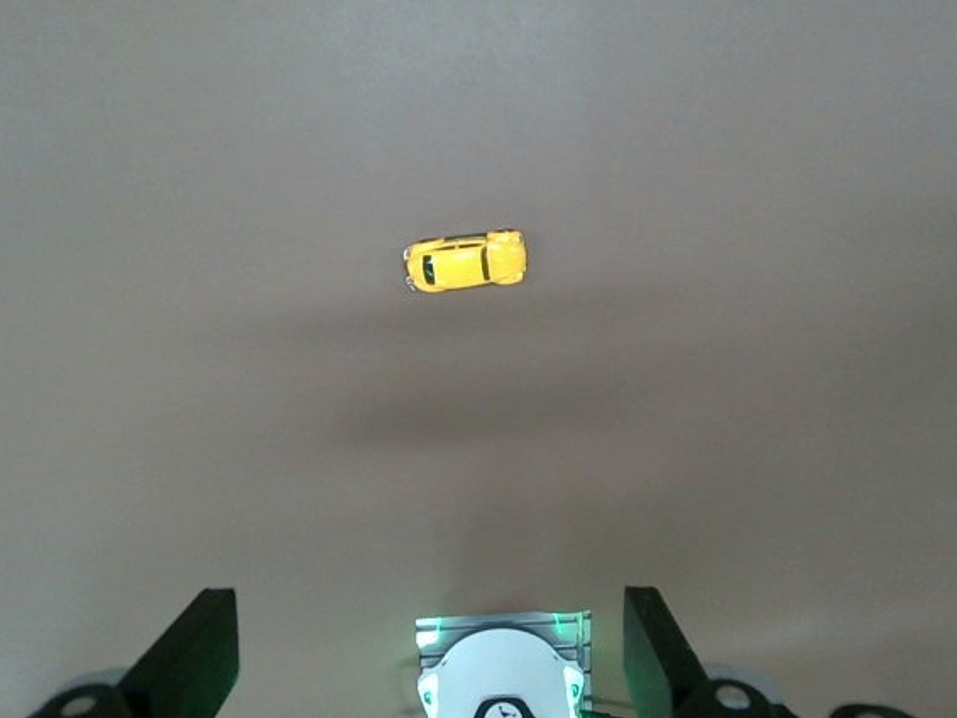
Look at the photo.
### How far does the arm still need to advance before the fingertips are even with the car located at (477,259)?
About 41.3 centimeters

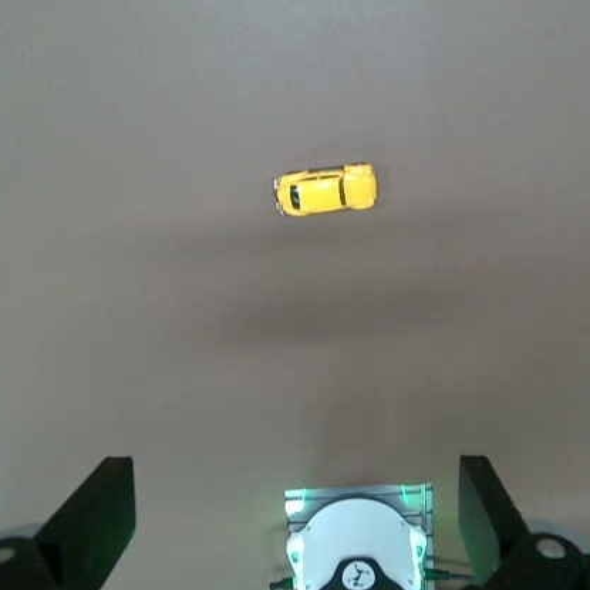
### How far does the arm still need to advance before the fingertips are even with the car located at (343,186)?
About 42.0 centimeters

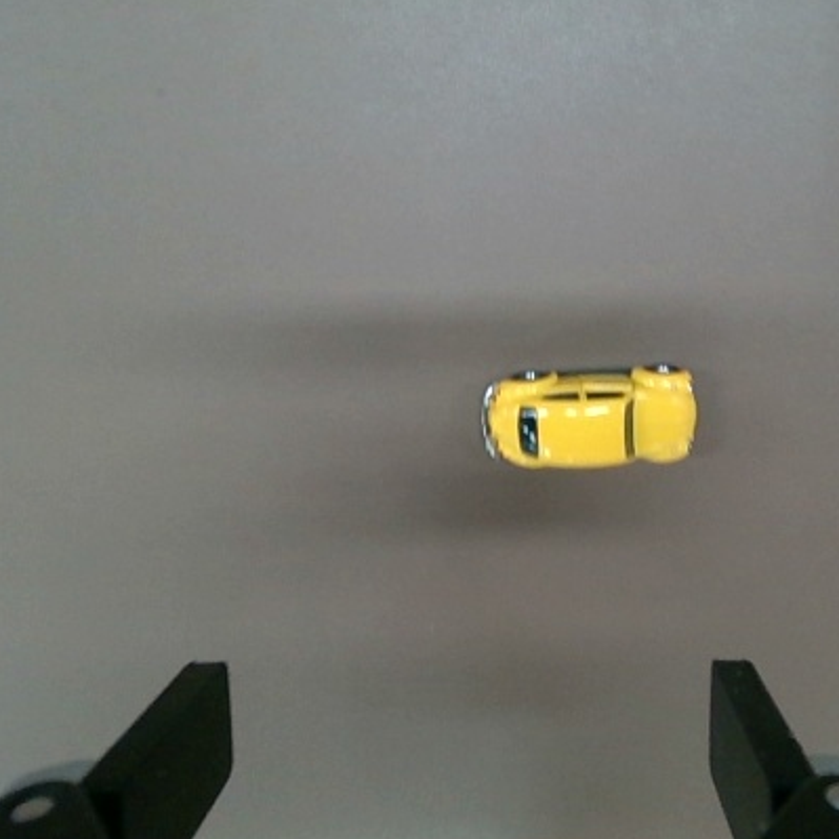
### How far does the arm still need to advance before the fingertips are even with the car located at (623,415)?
About 23.4 centimeters

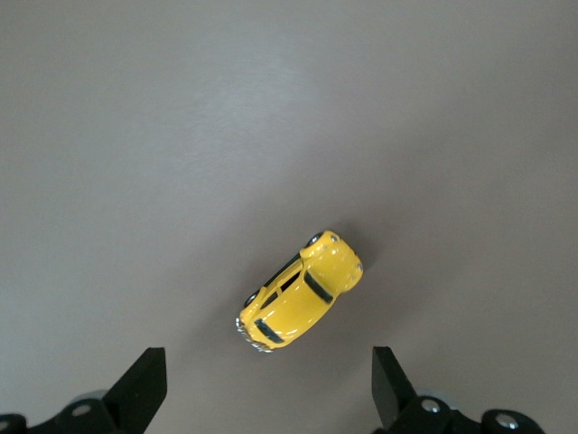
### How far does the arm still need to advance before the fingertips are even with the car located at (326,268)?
About 9.9 centimeters

